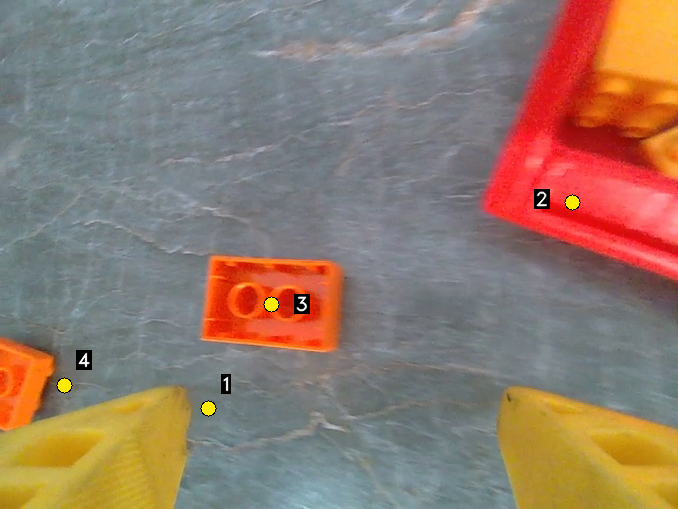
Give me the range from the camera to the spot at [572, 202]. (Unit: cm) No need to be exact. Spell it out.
twelve centimetres
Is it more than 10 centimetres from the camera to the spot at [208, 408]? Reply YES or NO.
YES
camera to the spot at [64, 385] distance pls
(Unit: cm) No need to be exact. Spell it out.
nineteen centimetres
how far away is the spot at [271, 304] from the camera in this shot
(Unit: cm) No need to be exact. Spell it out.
fifteen centimetres
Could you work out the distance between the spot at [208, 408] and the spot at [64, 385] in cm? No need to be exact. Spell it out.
seven centimetres
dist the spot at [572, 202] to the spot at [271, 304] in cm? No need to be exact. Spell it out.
ten centimetres
